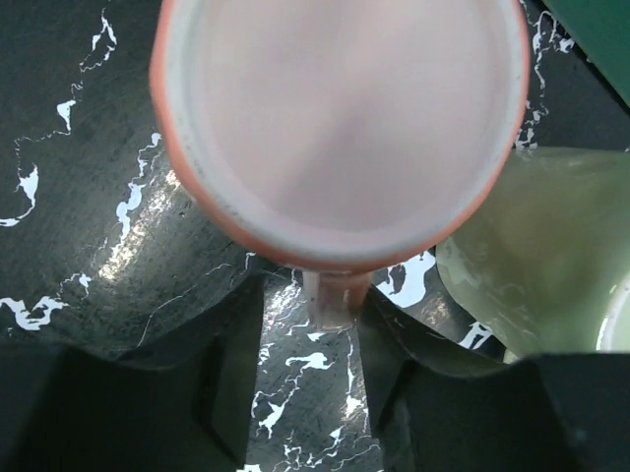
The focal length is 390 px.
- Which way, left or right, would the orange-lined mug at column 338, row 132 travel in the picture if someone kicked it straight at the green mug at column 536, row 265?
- right
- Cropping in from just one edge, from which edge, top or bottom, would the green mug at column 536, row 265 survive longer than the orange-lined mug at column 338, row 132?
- top
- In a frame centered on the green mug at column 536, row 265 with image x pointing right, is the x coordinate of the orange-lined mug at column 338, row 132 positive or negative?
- negative
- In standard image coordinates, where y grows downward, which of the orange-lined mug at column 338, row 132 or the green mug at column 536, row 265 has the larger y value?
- the green mug
